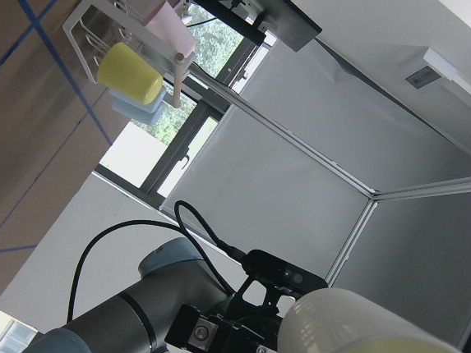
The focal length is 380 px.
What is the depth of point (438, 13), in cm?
213.7
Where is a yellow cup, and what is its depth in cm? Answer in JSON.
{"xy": [123, 71], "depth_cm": 59.7}
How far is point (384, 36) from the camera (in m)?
2.519
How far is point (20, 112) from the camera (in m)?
0.620
